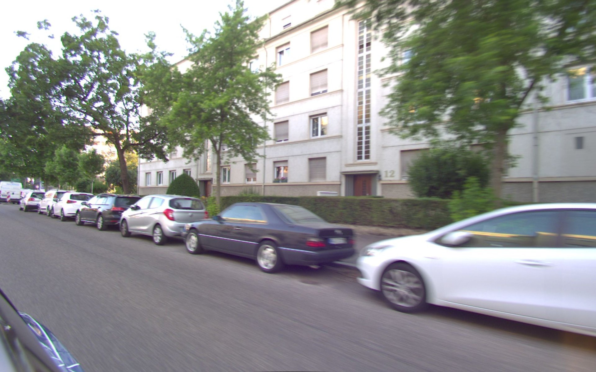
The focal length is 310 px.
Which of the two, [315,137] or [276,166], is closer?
[315,137]

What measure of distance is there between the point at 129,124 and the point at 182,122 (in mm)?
9566

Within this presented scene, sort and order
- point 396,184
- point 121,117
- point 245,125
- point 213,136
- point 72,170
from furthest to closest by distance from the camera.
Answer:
1. point 72,170
2. point 121,117
3. point 396,184
4. point 245,125
5. point 213,136

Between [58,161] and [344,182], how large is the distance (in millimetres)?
32078

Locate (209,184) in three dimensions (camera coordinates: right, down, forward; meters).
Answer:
(-8.44, -0.02, 31.32)

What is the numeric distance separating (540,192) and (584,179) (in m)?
1.49

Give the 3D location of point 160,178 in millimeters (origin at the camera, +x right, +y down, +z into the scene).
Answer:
(-16573, -807, 38646)

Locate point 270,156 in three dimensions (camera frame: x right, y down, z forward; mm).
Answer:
(-1799, -2203, 24794)

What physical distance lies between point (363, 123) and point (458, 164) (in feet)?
31.8

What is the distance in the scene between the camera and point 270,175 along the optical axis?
24.7 m

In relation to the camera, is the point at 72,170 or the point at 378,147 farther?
the point at 72,170

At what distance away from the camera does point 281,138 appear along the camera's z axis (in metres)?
24.3

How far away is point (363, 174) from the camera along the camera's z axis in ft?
64.4

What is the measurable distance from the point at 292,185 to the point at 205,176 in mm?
11824

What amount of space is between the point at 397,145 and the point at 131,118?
62.4 ft

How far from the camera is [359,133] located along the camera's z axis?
2185cm

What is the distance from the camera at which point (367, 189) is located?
19.7 m

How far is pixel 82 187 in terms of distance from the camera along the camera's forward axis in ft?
154

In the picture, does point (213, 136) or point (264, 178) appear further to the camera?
point (264, 178)

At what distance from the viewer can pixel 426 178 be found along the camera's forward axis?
455 inches

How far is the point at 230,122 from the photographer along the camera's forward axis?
1654 centimetres

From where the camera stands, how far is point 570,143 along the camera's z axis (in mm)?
13175

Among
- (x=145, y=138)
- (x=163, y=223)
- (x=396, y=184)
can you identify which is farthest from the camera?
(x=145, y=138)
